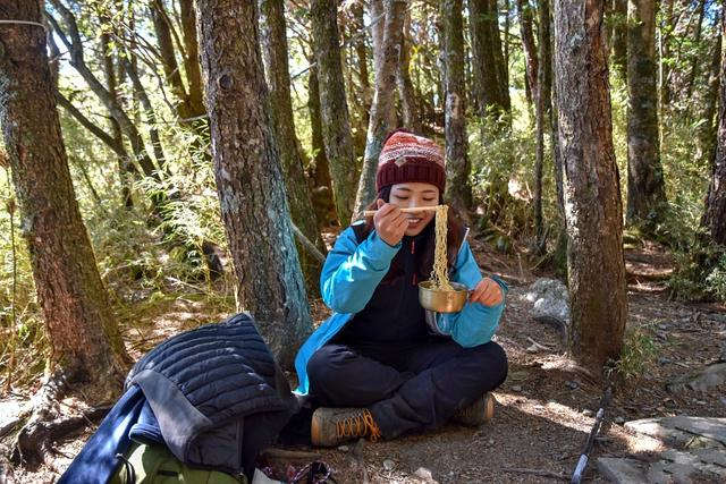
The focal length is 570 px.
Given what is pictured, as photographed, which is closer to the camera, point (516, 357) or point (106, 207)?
point (516, 357)

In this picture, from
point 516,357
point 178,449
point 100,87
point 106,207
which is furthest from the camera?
point 100,87

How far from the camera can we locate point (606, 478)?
2.29 m

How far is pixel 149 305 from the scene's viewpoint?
429cm

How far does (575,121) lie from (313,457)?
2.18 metres

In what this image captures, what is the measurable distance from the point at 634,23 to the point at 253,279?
282 inches

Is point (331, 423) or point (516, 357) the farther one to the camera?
point (516, 357)

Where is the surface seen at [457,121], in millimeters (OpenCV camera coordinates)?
(1255, -1594, 7496)

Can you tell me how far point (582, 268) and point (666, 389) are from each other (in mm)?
1059

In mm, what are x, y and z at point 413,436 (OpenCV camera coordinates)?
(240, 928, 2689)

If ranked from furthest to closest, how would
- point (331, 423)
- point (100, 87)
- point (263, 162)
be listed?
1. point (100, 87)
2. point (263, 162)
3. point (331, 423)

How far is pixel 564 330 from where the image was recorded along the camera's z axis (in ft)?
14.7

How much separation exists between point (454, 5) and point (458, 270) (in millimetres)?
5664

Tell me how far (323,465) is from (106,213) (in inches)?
149

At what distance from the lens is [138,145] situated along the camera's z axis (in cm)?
720

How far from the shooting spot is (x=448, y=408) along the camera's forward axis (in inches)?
103

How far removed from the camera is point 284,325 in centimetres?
323

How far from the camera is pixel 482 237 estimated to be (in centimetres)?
785

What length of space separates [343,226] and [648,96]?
5075mm

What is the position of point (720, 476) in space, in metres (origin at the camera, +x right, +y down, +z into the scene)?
(1.39, 0.91, 2.20)

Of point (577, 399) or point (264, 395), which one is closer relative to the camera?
point (264, 395)

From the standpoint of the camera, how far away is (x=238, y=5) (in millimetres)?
2912

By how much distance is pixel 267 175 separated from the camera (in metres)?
3.10
